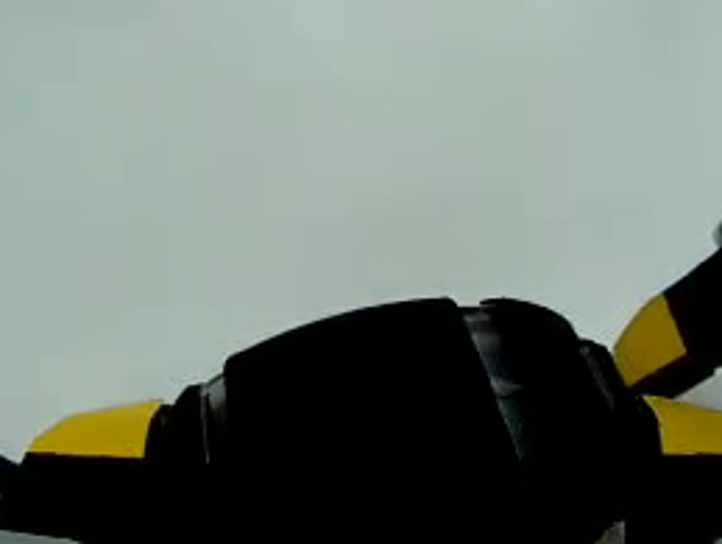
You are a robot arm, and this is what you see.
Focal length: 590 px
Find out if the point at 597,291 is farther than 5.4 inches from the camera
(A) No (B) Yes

(B) Yes

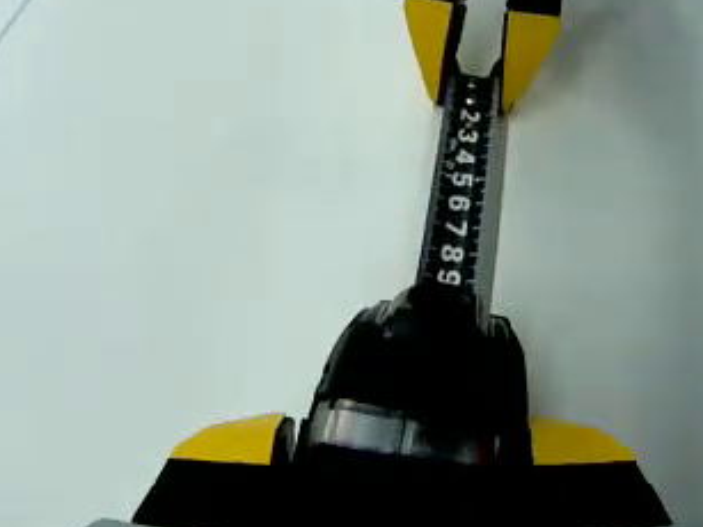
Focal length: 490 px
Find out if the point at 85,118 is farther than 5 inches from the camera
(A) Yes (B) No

(A) Yes

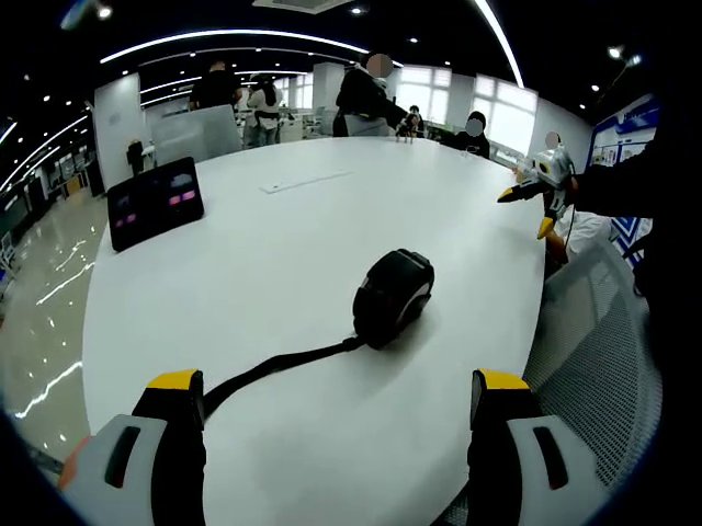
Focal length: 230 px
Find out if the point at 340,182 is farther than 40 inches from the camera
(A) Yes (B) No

(B) No

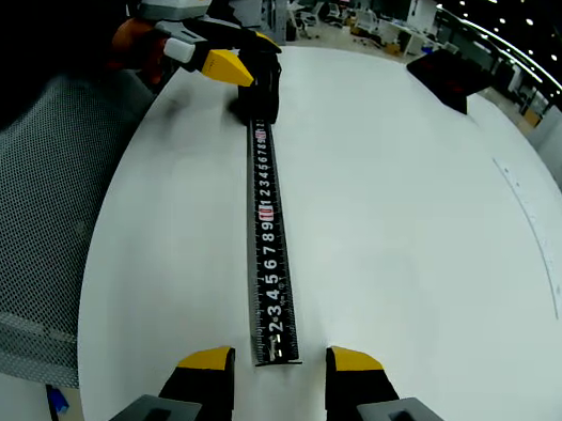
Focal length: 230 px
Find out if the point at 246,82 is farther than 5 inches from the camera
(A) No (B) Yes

(B) Yes

